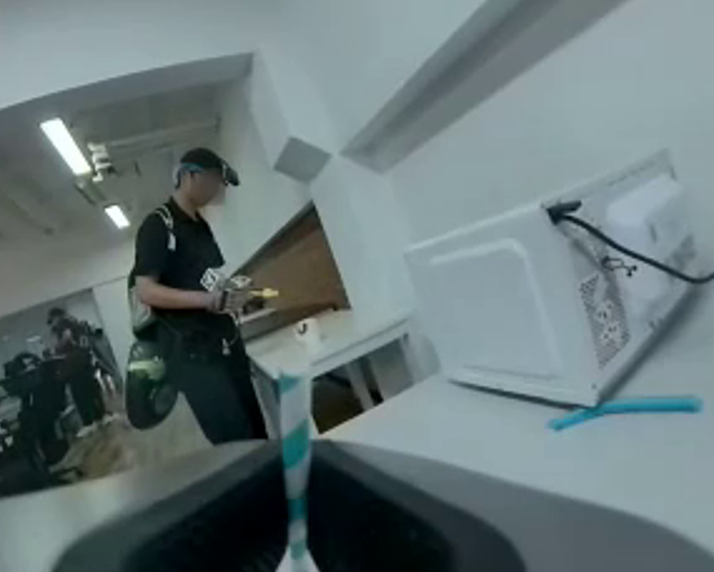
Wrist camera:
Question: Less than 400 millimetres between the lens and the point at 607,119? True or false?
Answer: false

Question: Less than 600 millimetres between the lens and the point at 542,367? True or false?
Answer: true

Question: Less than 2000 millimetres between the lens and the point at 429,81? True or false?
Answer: true

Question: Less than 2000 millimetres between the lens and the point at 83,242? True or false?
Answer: false

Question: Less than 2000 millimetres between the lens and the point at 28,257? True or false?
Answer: false

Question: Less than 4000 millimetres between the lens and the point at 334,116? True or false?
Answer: true

